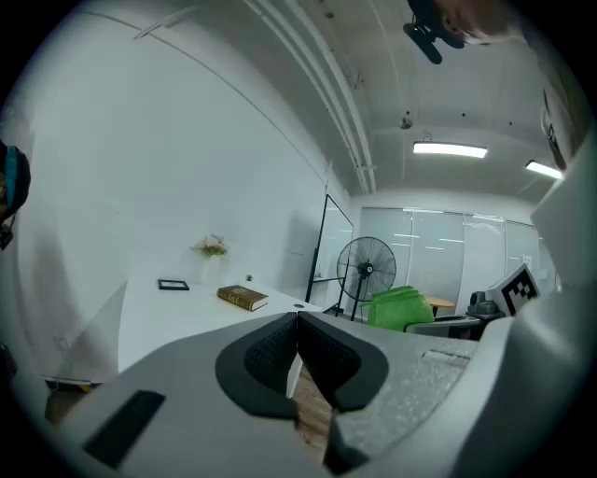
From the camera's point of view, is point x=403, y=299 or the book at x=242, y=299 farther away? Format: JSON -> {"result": "book at x=242, y=299"}
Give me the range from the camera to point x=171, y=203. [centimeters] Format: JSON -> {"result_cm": 59.0}
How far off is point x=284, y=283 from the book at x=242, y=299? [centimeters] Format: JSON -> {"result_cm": 89.6}
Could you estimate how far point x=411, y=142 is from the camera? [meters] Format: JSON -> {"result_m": 2.130}
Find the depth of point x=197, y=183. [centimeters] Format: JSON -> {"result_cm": 69.6}
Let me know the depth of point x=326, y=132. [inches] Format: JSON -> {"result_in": 83.1}
